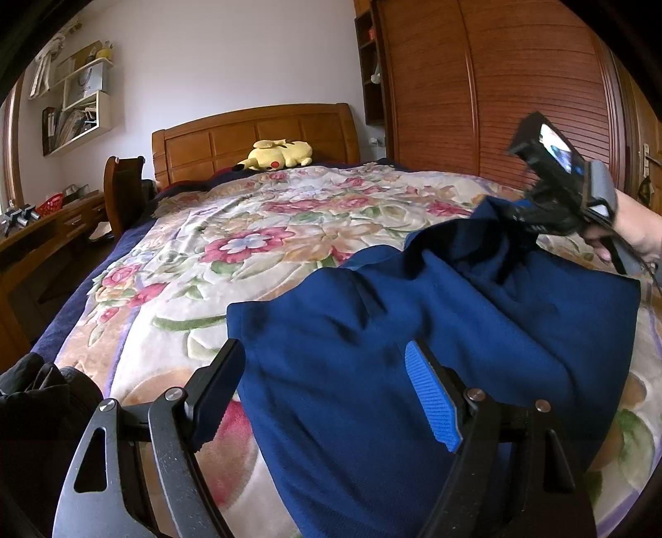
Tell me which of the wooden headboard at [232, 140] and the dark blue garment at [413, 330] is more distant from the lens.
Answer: the wooden headboard
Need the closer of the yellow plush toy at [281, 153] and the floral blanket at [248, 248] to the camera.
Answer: the floral blanket
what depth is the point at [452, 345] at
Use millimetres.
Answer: 187 mm
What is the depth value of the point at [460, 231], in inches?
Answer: 10.6 in
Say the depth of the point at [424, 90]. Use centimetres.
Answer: 106.0 cm
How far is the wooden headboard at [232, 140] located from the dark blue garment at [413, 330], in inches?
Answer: 65.3 in
